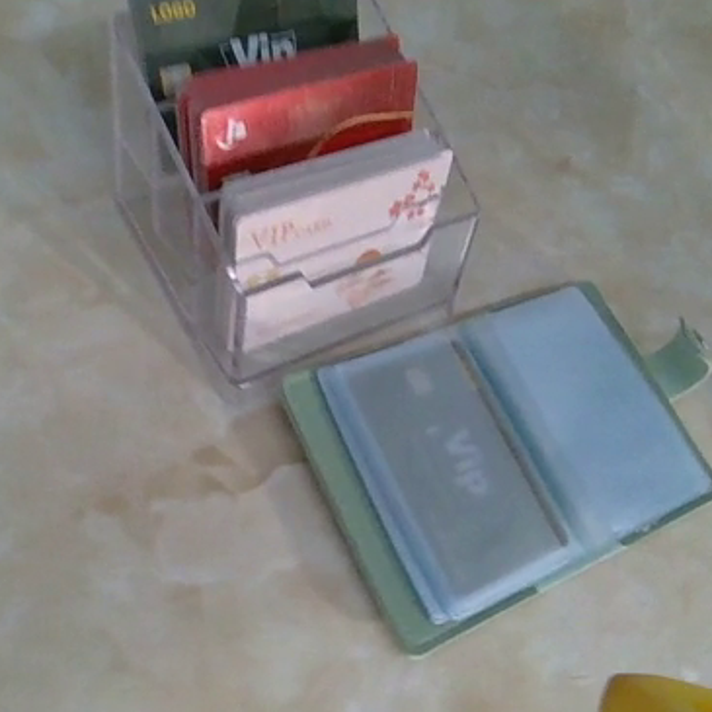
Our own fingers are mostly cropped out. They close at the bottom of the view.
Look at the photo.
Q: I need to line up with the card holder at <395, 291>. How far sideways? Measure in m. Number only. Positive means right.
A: 0.050
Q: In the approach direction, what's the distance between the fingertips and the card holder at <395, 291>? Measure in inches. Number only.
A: 8.0
